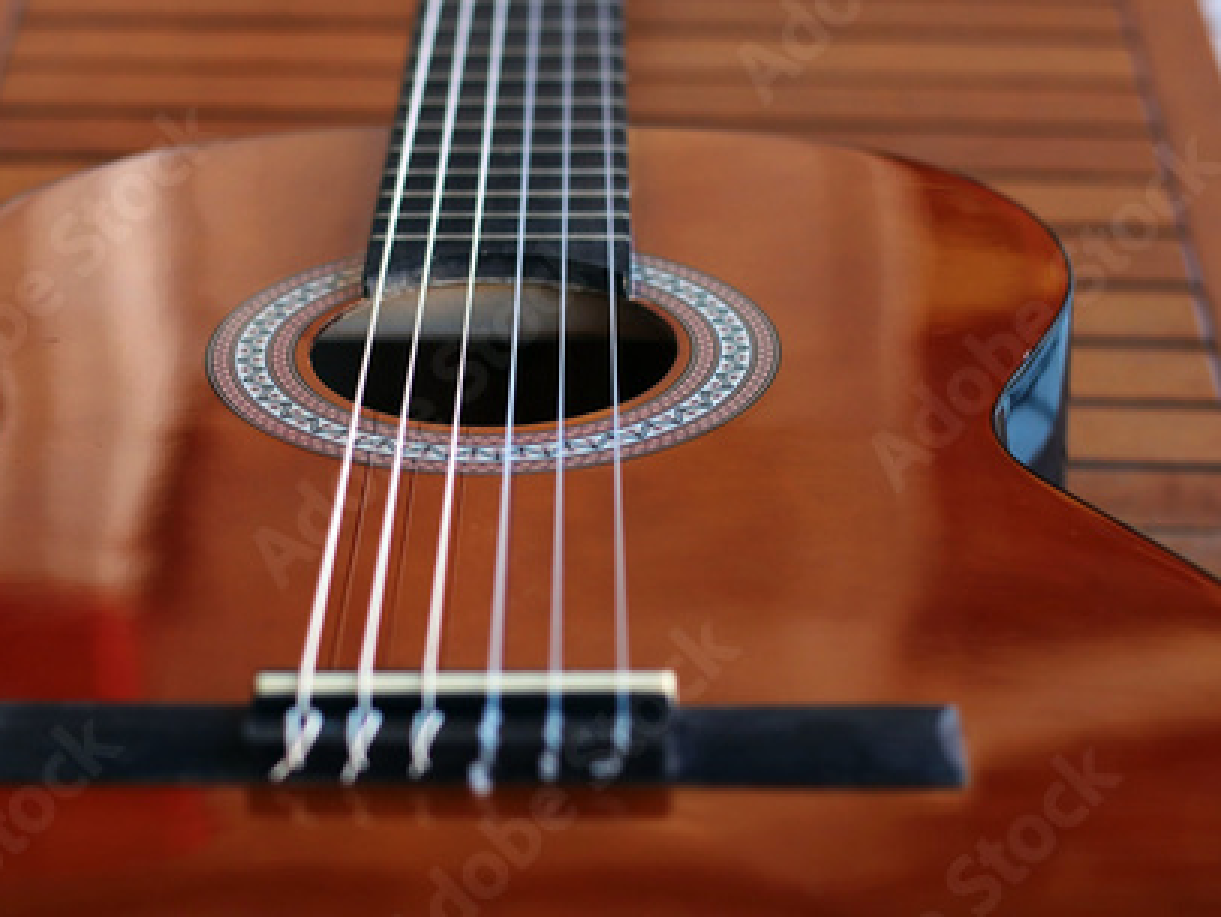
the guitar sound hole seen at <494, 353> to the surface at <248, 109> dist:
22.8 centimeters.
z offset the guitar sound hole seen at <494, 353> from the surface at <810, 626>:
12.7 centimeters.
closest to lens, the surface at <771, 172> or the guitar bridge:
The guitar bridge.
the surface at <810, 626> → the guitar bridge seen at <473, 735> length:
7.2 centimeters.
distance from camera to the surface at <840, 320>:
60.4 centimeters.
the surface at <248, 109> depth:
83.3 centimeters.
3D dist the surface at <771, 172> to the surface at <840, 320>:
7.8 centimeters.
